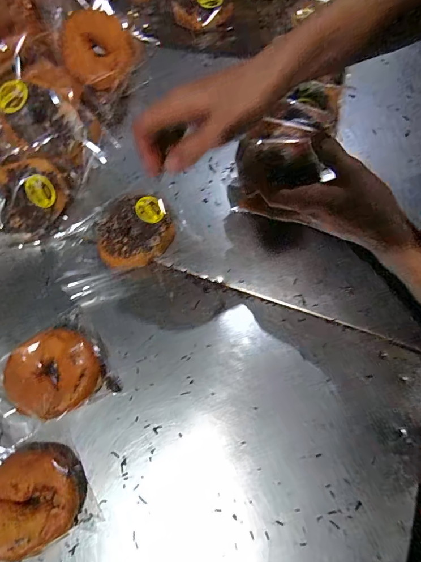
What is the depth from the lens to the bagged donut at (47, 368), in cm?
39.6
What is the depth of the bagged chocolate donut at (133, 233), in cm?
45.5
